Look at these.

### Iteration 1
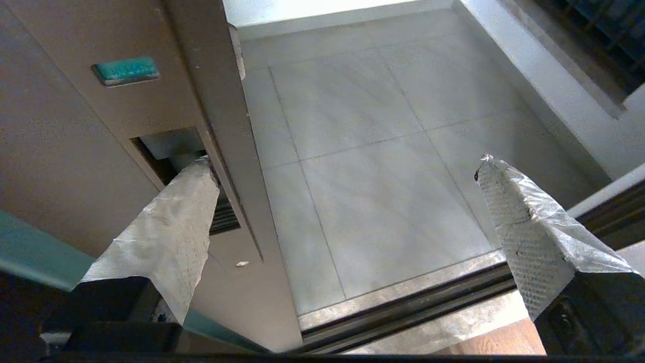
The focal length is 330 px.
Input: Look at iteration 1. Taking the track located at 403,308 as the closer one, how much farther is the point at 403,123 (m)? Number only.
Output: 0.34

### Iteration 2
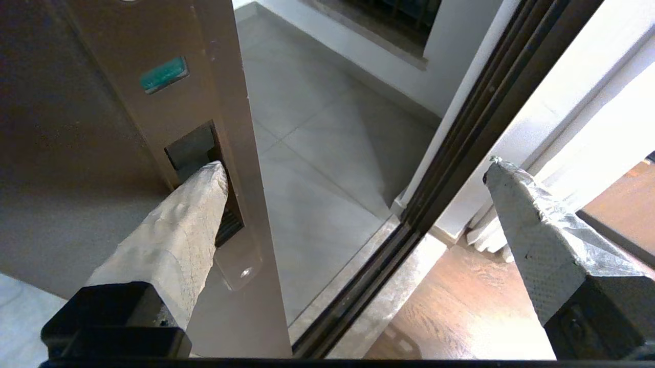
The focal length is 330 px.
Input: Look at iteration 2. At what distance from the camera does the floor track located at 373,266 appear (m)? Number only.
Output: 1.26
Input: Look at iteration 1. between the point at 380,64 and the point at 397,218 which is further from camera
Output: point at 380,64
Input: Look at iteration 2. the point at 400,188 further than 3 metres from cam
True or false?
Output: False.
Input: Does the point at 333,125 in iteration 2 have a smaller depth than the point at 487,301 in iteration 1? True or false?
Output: False.
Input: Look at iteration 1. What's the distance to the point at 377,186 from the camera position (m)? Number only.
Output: 1.34
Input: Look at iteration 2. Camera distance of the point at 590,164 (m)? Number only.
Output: 0.82
